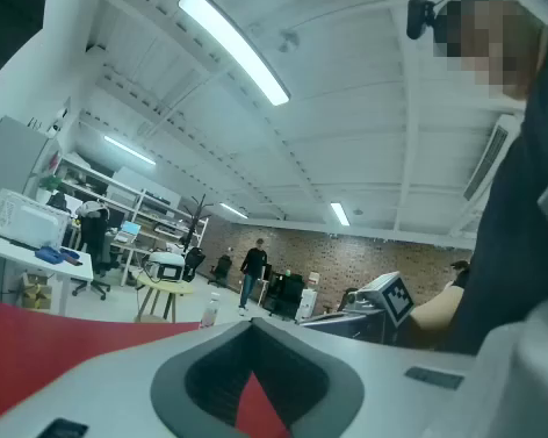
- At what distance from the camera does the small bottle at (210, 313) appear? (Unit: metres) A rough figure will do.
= 0.64
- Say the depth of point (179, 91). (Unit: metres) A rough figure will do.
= 1.87
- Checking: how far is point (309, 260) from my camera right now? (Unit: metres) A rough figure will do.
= 4.85
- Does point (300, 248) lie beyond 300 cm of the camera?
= Yes
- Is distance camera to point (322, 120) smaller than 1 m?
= No
